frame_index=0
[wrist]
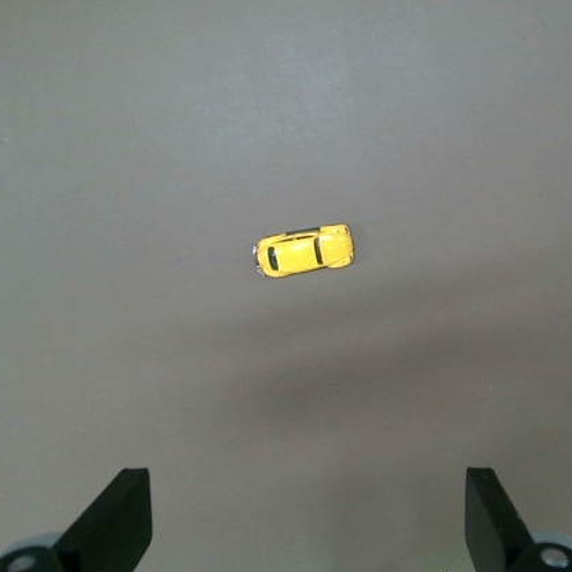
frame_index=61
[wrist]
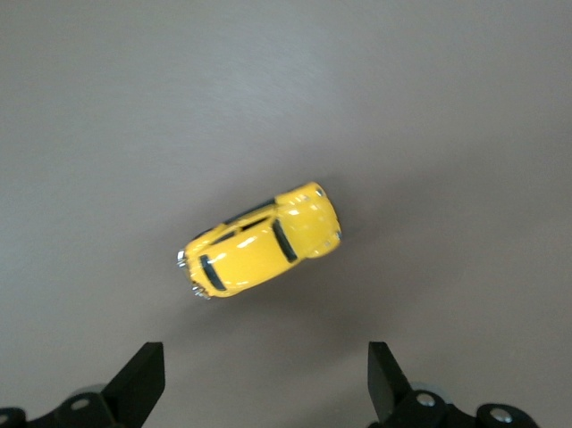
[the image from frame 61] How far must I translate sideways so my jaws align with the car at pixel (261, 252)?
Left by 0.7 centimetres.
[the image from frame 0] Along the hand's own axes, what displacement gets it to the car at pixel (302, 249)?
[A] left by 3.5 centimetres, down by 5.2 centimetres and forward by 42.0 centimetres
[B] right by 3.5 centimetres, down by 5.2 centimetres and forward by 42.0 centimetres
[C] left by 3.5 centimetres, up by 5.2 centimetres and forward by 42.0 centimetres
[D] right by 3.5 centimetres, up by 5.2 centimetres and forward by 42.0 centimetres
C
